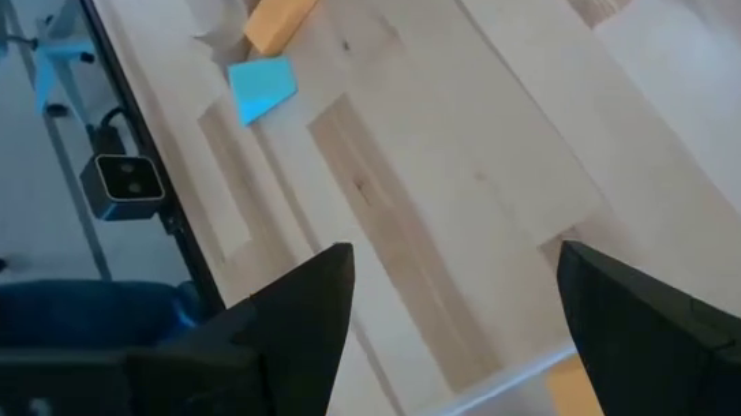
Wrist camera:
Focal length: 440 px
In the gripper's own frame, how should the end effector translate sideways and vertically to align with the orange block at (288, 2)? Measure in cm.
left 10 centimetres and up 7 centimetres
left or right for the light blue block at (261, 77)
left
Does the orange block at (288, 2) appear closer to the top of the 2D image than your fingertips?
yes
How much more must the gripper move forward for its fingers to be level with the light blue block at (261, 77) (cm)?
22 centimetres
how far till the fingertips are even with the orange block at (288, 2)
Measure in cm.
23 centimetres
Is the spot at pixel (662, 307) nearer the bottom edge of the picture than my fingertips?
yes
